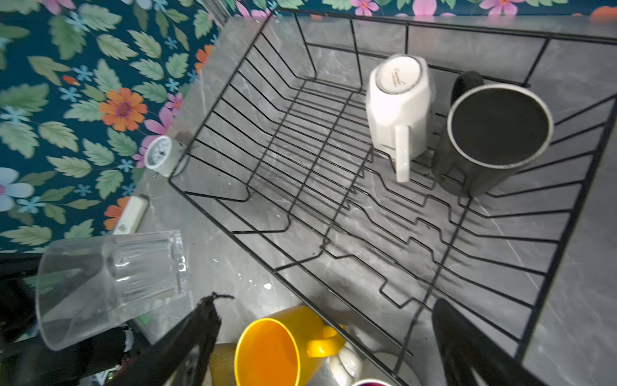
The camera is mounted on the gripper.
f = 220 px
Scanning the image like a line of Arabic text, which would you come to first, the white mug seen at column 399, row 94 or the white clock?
the white mug
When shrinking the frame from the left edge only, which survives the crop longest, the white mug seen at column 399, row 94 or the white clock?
the white mug
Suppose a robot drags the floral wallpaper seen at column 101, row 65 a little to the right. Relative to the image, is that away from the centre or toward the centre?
toward the centre
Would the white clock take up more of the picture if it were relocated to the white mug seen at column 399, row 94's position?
yes
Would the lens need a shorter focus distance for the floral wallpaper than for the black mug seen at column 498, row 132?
no
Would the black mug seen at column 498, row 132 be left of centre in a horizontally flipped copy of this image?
yes
